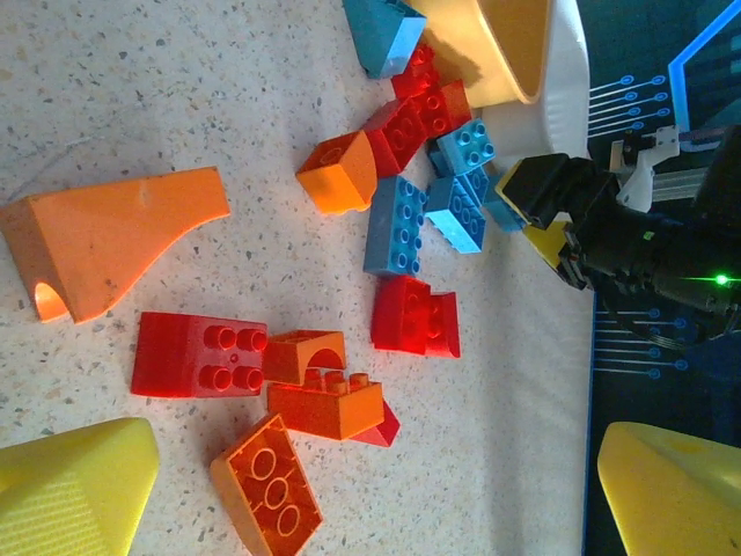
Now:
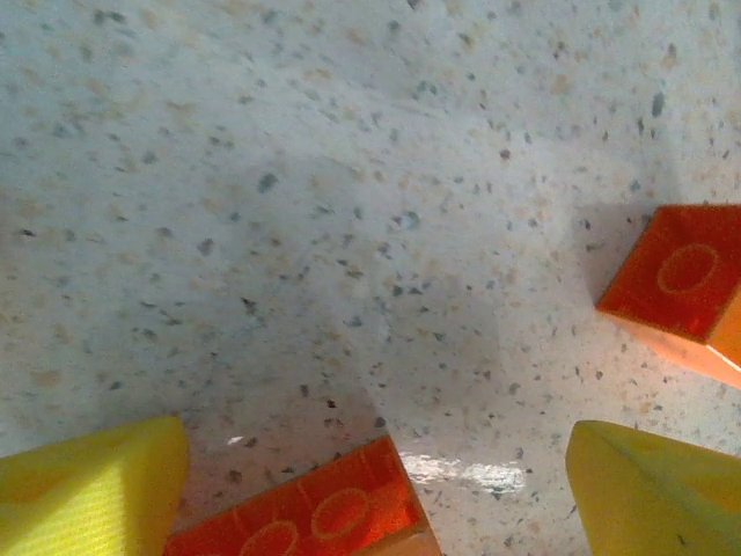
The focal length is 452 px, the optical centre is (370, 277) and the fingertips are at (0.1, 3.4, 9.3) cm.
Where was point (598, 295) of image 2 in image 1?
[296, 169]
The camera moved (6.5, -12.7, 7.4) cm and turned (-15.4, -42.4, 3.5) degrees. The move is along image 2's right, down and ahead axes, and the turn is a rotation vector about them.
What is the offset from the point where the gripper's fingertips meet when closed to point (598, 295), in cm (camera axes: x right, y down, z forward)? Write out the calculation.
Match in image 1: (296, 169)
Lens distortion: small
With the camera's turn undone = (296, 169) rotated by (15.4, 42.4, -3.5) degrees = (667, -19)
Shift in y = -19 − 295 = -314 px
Pixels from centre = -19 − 277 = -296 px
Depth = (focal length × move down − pixels from centre × move ahead) / shift = (452 × (-12.7) − (-296) × 7.4) / (-314) = (-5740.4 − (-2190.4)) / (-314) = -3550 / (-314) = 11.3 cm
Right of the camera = (x − centre x) × depth / focal length = (598 − 370) × 11.3 / 452 = 5.7 cm
Down from the camera = (y − centre y) × depth / focal length = (295 − 277) × 11.3 / 452 = 0.5 cm
Offset = (right, down, depth) − fingertips = (5.7, 0.5, 11.3) − (0.1, 3.4, 9.3) = (5.6, -2.9, 2.0) cm
Between the fingers? no
